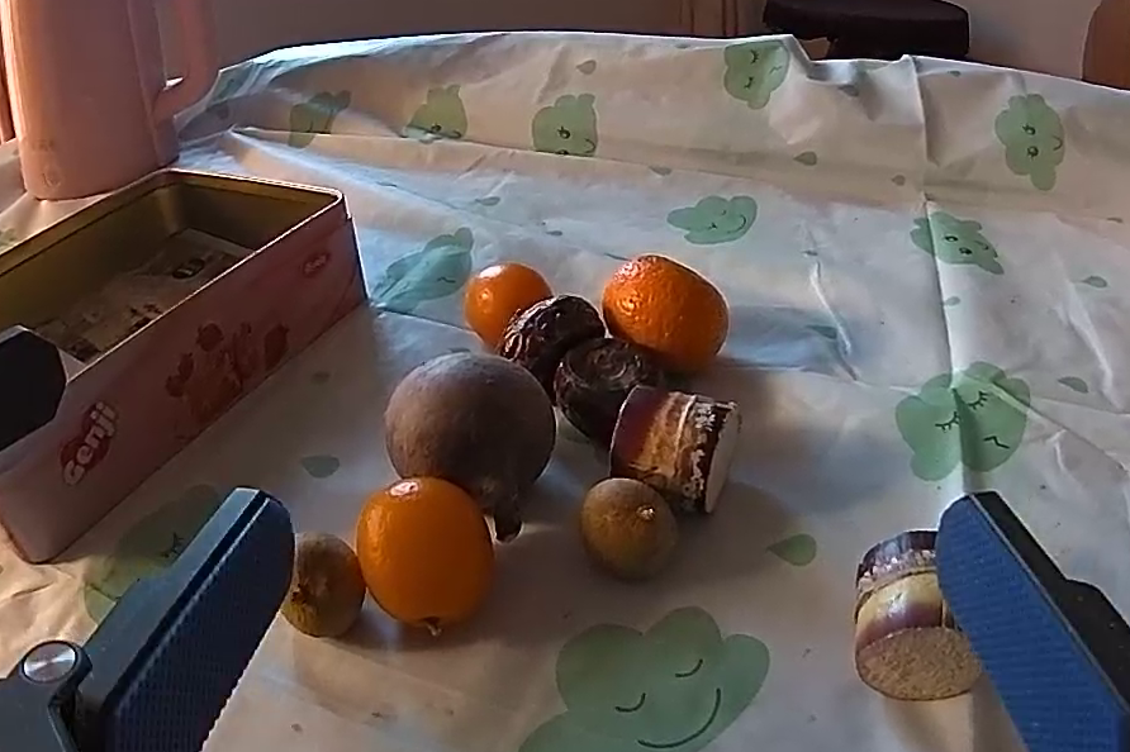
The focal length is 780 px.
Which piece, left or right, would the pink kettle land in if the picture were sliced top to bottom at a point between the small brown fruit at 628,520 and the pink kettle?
Left.
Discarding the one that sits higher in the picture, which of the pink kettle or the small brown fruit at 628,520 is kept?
The small brown fruit.
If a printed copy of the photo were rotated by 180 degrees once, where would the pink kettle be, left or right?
Right.
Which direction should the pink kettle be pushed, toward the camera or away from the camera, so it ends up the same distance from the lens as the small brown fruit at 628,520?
Toward the camera.
